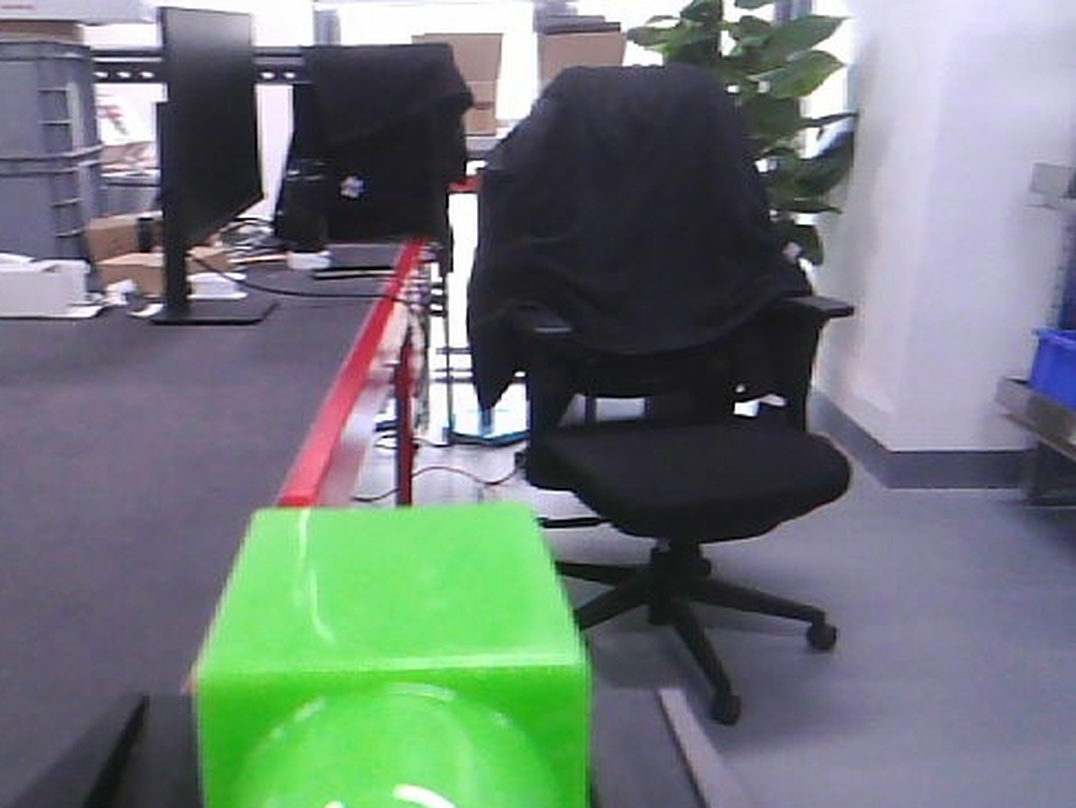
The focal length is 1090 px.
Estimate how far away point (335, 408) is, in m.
1.190
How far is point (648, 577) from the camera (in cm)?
200.3
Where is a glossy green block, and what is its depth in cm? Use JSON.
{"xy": [394, 668], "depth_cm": 8.9}
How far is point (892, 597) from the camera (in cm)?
222.0
